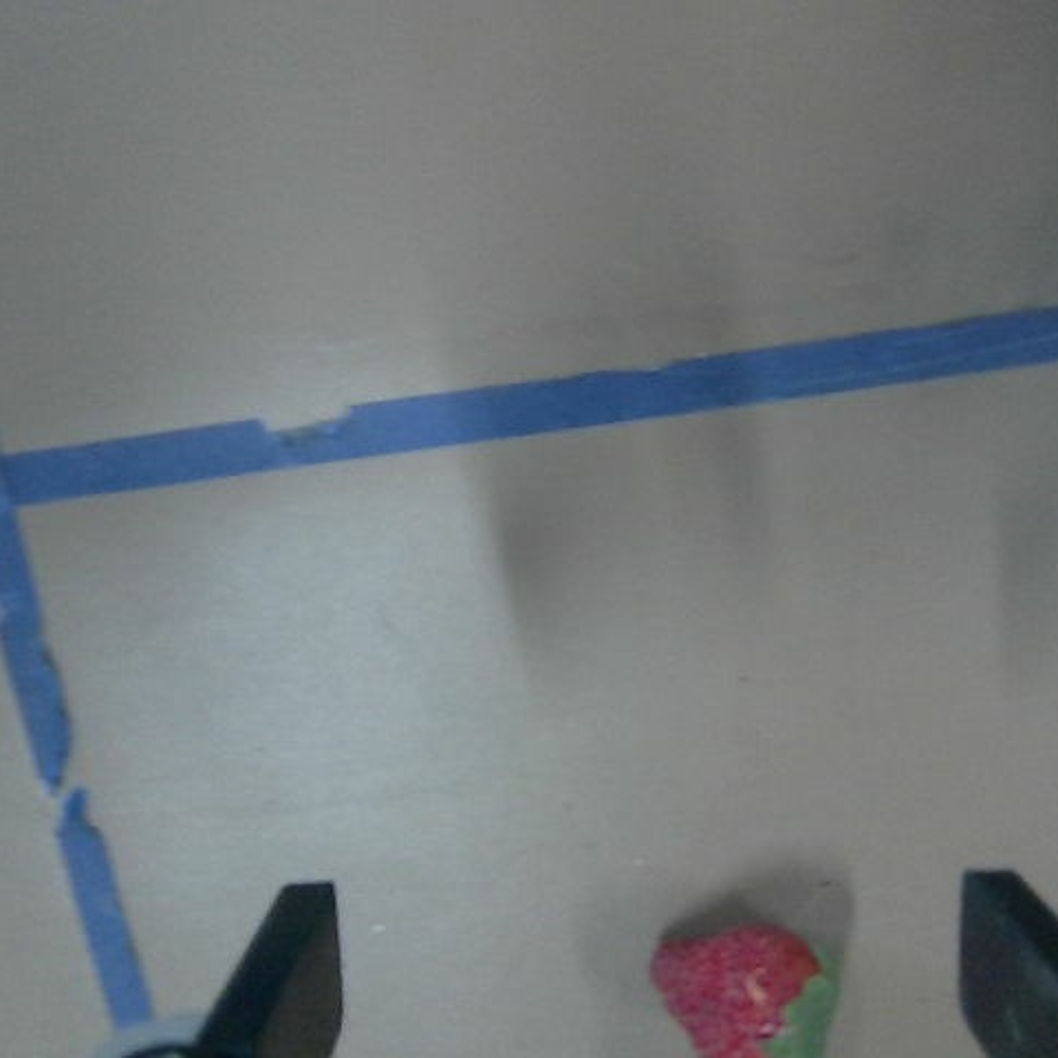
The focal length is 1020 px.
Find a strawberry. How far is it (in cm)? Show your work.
Location: (750, 992)
Endpoints: (662, 991), (834, 991)
Size in the image = 834 - 662 = 172 px
Actual size ~ 3.4 cm
Distance = focal length * actual size / size in the image = 1020 * 3.4 / 172 = 20.2 cm
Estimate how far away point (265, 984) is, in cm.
11.8
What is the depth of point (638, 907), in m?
0.214
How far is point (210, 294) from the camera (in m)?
0.179
